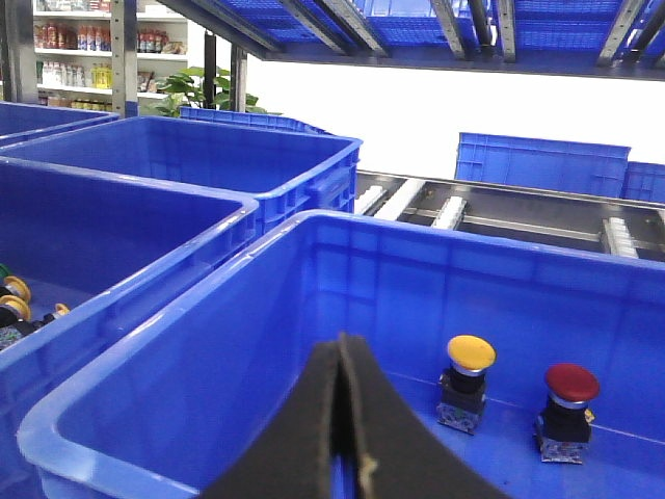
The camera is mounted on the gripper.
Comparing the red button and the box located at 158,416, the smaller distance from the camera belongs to the box.
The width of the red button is 0.039 metres.
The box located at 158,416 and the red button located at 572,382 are 0.302 metres apart.
